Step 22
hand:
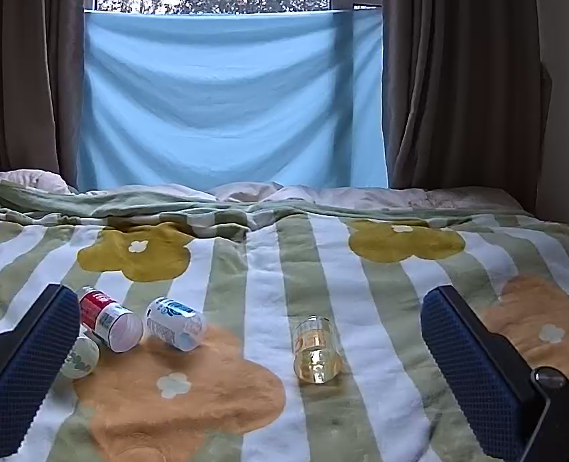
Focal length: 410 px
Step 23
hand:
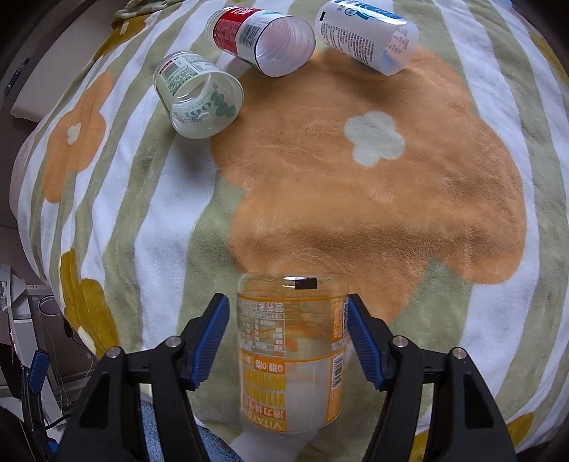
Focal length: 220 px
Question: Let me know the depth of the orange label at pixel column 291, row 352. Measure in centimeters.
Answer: around 8.8 centimeters

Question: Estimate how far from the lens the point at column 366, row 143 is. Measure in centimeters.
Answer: around 13.4 centimeters

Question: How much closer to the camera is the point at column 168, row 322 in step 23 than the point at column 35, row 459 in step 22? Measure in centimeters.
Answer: 16.6 centimeters

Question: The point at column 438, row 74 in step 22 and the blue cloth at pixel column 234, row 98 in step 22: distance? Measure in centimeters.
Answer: around 66.7 centimeters

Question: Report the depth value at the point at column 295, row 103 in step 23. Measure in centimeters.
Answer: around 15.1 centimeters

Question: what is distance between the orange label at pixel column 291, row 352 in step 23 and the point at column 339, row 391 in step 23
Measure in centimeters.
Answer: around 4.1 centimeters

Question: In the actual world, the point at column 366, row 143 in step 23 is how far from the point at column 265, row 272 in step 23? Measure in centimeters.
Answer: around 11.4 centimeters

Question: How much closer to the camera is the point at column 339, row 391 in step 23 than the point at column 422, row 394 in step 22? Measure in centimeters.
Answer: 36.4 centimeters

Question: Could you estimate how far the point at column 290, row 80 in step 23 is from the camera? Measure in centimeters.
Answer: around 15.4 centimeters

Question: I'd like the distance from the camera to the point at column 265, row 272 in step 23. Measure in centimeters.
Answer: around 14.7 centimeters

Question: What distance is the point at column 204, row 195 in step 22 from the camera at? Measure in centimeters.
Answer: around 105.2 centimeters

